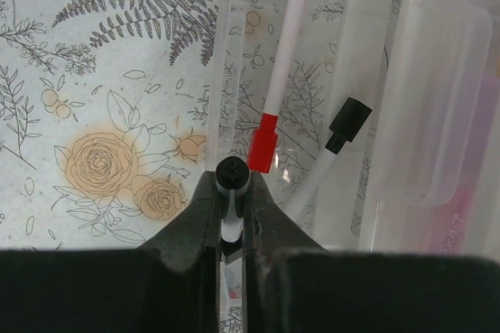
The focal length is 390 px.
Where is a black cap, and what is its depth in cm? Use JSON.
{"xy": [232, 171], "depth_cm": 12.9}
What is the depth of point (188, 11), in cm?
22.3
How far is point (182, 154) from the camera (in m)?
0.239
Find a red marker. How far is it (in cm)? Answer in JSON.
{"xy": [263, 135], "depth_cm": 22.4}
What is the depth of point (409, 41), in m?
0.162
